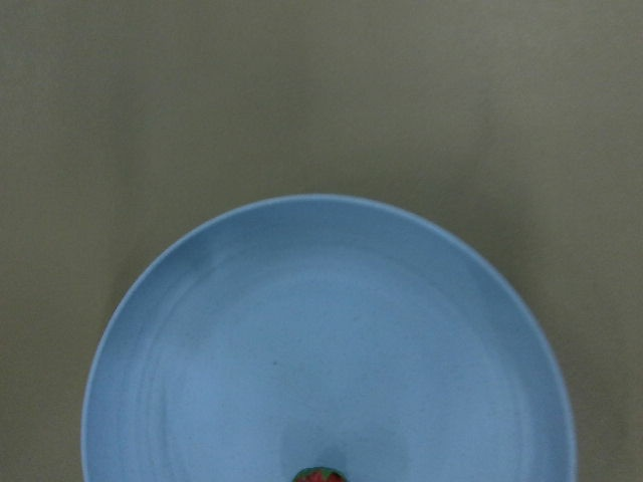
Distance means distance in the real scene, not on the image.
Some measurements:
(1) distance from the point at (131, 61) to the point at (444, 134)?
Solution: 7.0 inches.
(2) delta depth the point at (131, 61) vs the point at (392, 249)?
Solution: 1.7 inches.
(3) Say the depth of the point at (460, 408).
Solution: 8.5 inches.
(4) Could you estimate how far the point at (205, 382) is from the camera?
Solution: 9.3 inches.
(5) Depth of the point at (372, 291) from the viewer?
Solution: 8.9 inches.
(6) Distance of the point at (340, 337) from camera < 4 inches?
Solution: No.
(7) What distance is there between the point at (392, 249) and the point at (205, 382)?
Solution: 4.6 inches.
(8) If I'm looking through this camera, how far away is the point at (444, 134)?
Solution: 9.1 inches.
